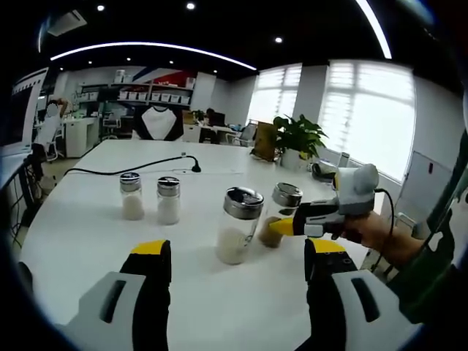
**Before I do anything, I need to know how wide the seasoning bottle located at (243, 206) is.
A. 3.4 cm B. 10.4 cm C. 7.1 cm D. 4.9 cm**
D

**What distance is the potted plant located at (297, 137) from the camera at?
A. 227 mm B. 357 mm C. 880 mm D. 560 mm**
C

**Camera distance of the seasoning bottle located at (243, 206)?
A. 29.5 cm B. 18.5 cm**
B

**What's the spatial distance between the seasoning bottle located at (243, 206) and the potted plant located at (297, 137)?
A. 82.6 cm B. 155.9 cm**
A

